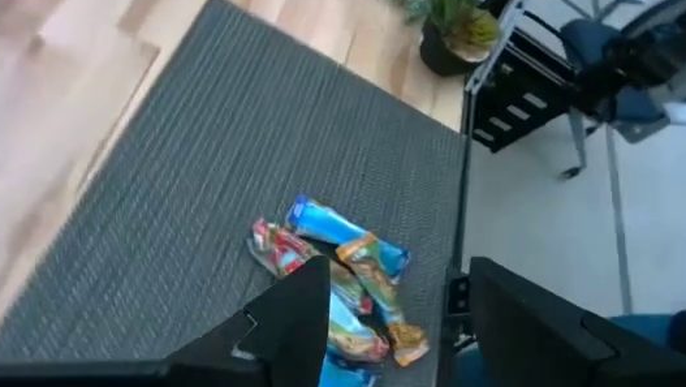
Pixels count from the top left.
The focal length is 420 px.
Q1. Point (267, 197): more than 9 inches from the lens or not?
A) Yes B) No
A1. A) Yes

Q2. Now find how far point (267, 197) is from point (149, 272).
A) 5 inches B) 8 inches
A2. A) 5 inches

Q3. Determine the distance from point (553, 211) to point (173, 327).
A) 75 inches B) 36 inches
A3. A) 75 inches

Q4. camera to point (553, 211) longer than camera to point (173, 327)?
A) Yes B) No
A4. A) Yes

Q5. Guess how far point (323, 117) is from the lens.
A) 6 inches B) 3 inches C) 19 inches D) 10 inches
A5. C) 19 inches

